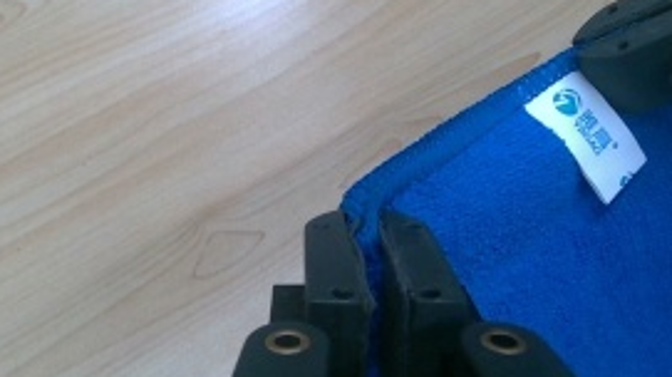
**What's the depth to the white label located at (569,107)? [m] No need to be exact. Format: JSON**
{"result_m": 0.14}

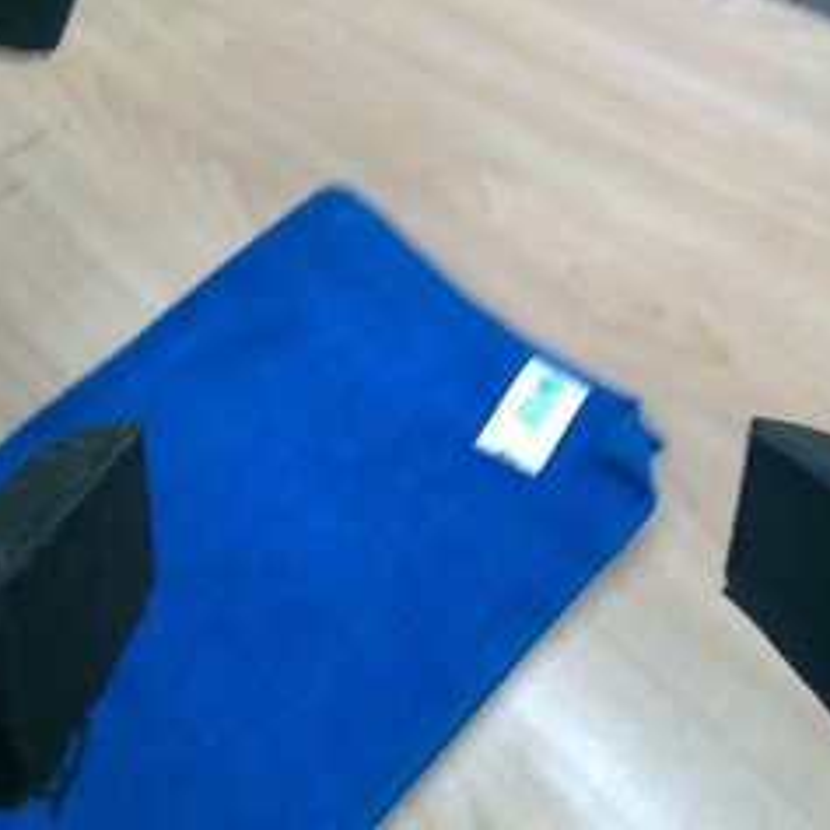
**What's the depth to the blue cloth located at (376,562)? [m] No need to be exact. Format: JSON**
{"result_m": 0.21}

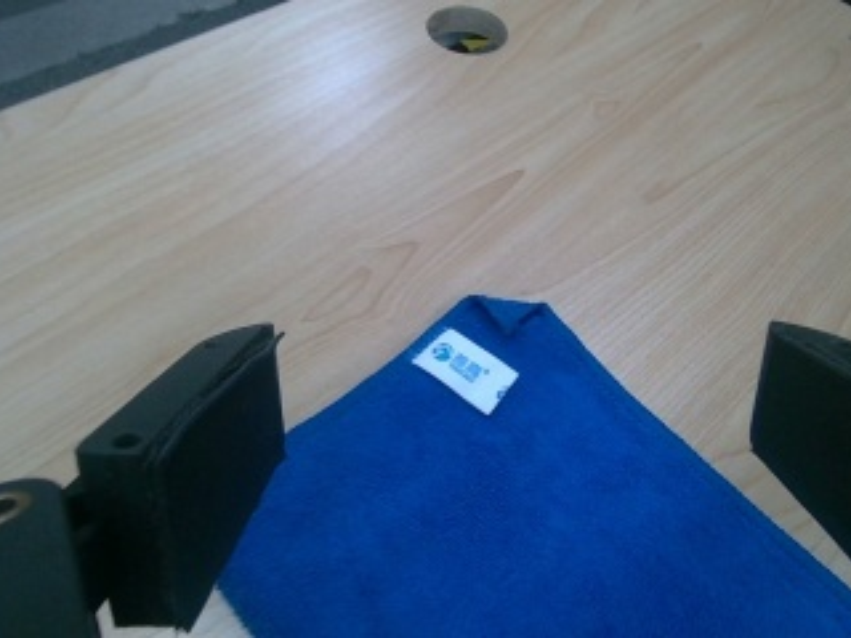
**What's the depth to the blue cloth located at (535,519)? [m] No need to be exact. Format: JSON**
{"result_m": 0.20}

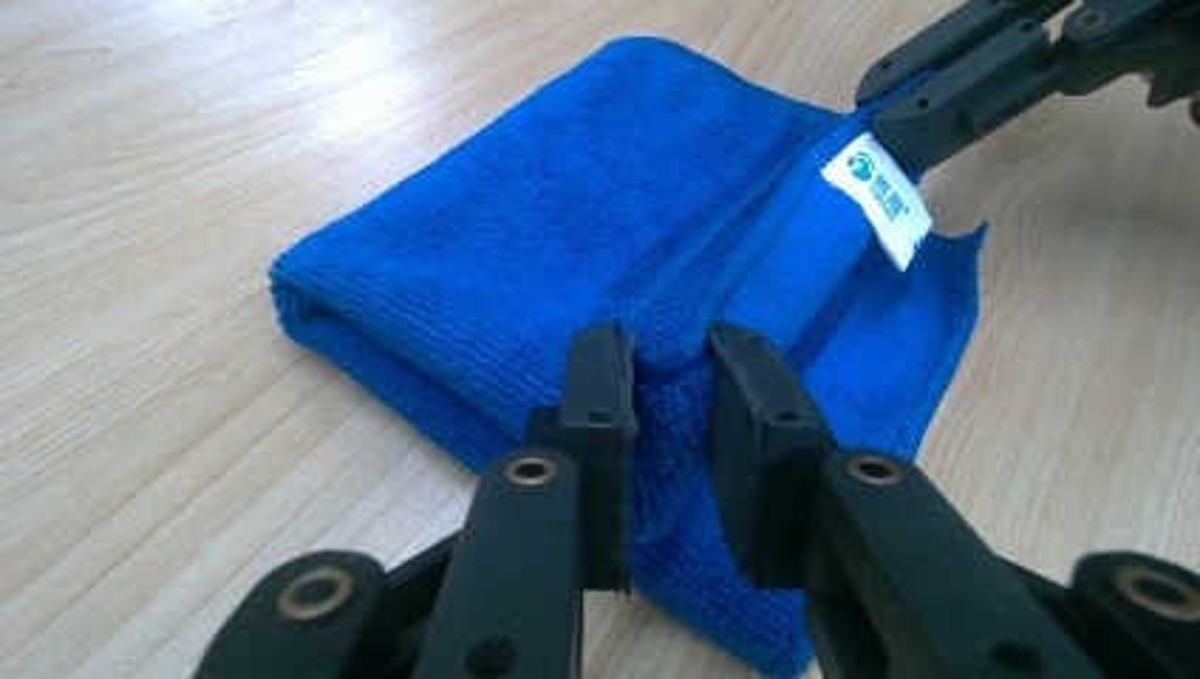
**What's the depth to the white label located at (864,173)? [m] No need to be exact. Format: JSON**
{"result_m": 0.16}

